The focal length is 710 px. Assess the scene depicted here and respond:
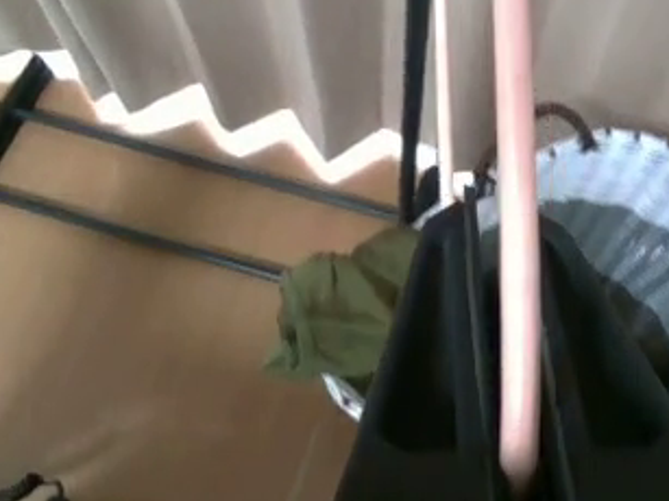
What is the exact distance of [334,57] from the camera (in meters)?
1.032

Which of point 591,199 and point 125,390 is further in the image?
point 125,390

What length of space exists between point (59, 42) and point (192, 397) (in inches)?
27.55

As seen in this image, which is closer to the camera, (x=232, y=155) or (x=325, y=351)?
(x=325, y=351)

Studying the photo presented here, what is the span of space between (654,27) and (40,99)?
109.3 centimetres

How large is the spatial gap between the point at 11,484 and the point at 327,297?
70.7 centimetres

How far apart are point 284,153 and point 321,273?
0.636 m

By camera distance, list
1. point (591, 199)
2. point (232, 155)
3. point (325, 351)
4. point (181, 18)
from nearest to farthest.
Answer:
point (325, 351), point (591, 199), point (181, 18), point (232, 155)

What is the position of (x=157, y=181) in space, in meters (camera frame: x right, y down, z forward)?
(-0.302, -0.121, 1.299)

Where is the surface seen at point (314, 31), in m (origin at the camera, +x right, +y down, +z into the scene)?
(-0.023, -0.295, 0.968)

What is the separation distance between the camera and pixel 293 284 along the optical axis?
700 millimetres

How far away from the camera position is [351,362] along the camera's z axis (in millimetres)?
662

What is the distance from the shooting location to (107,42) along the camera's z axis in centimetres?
118.7

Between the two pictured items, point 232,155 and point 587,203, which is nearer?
point 587,203

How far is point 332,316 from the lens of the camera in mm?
675

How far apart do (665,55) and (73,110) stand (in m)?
1.043

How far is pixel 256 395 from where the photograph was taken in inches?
44.80

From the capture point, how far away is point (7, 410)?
1163 mm

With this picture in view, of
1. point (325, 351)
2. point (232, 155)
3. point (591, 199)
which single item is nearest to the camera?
point (325, 351)

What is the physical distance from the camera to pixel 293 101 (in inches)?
48.35

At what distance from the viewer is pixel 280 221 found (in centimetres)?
125.0

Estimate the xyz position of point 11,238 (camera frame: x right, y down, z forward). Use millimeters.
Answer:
(-536, -20, 1279)

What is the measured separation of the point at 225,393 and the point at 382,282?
54.5cm
